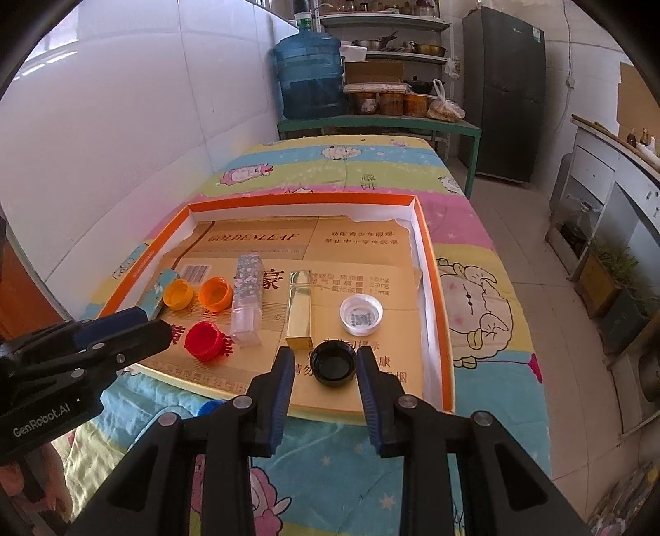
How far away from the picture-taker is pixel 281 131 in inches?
33.88

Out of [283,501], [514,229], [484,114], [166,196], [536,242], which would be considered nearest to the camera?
[283,501]

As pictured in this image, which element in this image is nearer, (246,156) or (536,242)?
(246,156)

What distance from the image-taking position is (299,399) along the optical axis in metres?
0.15

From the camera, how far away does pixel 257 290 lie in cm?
19.4

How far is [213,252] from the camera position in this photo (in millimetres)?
260

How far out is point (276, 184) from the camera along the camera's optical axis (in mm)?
383

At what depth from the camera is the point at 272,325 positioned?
0.627 ft

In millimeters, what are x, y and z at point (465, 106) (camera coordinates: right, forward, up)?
(1081, 1378, 1422)

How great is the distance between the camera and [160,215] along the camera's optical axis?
1.210 feet

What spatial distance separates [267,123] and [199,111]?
0.40m

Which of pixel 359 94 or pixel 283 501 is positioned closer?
pixel 283 501

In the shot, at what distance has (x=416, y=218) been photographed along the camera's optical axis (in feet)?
0.79

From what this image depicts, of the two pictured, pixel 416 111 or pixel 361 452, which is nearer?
pixel 361 452

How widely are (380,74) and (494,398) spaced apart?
1.14m

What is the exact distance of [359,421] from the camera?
12.8 centimetres

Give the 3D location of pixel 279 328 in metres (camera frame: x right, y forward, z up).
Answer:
(-0.037, 0.189, -0.030)

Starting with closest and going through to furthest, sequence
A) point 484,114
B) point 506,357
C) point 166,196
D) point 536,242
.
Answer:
1. point 506,357
2. point 166,196
3. point 536,242
4. point 484,114

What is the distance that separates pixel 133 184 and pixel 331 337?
393mm

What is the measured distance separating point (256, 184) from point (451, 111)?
848 millimetres

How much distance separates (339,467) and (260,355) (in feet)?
0.31

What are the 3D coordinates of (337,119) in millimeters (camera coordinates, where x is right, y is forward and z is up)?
(37, 802, 637)

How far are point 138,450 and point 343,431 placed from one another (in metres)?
0.12
